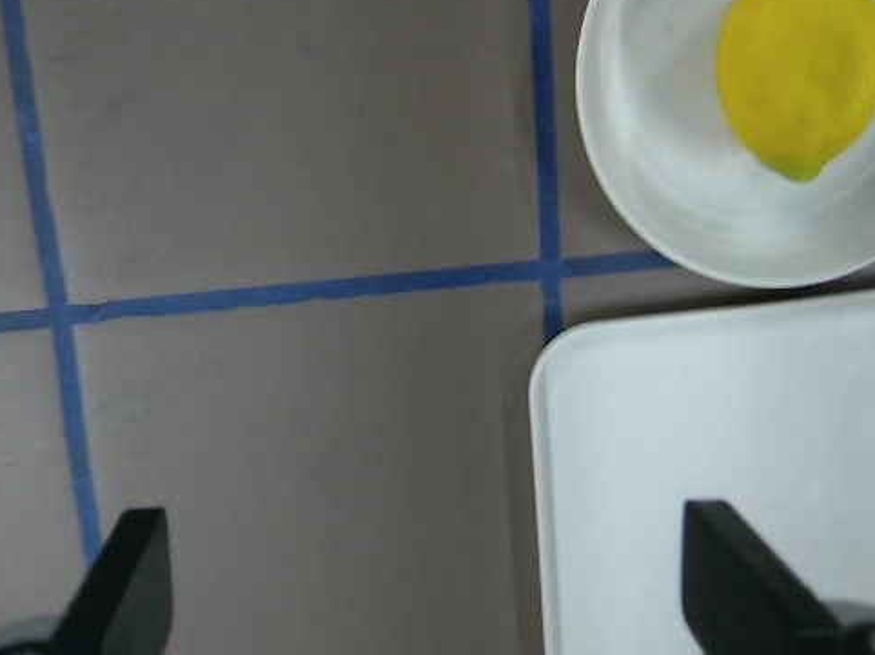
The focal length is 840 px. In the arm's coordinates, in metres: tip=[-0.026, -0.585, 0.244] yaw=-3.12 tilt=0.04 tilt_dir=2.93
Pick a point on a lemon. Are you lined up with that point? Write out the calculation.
Lemon: at (803, 29)
Going straight down, the gripper lands at: (361, 277)
Error right in the picture ≈ 0.175 m
Error up in the picture ≈ 0.106 m
Picture right, in the arm's axes = (cos(yaw), sin(yaw)) = (cos(-3.12), sin(-3.12)) = (-1.000, -0.022)
Picture up, in the arm's axes = (-sin(yaw), cos(yaw)) = (0.022, -1.000)
Move = error right × picture right + error up × picture up = 0.175 × (-1.000, -0.022) + 0.106 × (0.022, -1.000) = (-0.173, -0.110) m
New position = tip + move = (-0.026, -0.585) + (-0.173, -0.110) = (-0.199, -0.695) m
Length of the move = √((-0.173)² + (-0.110)²) = 0.205 m
Lined up (within 0.02 m)? 0.205 ≥ 0.02, so no
